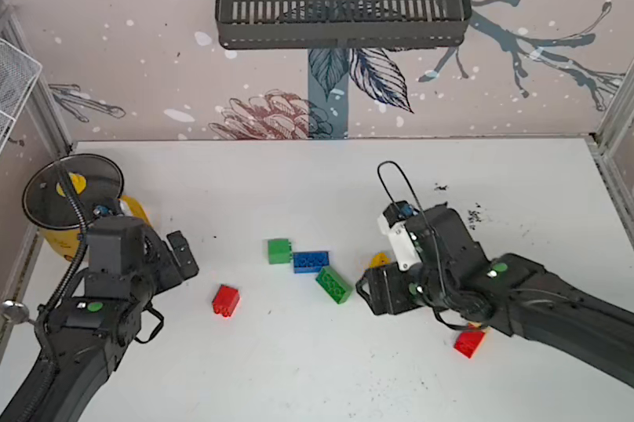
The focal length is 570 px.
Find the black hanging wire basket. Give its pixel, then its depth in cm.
(258, 5), 95.7 cm
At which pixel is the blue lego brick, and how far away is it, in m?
(304, 263), 1.015 m
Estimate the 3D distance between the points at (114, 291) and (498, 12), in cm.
82.9
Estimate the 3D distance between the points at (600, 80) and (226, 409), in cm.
96.6
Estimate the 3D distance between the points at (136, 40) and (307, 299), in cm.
58.5
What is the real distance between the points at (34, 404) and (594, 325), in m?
0.506
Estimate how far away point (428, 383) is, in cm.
89.3
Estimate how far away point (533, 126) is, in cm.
125.5
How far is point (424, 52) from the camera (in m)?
1.122
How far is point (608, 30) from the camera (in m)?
1.074
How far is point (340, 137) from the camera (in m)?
1.279
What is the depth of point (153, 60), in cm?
113.0
